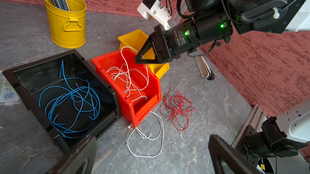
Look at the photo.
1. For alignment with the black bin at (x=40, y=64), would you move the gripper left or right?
left
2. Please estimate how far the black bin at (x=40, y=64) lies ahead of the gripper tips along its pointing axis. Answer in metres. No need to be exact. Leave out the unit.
0.15
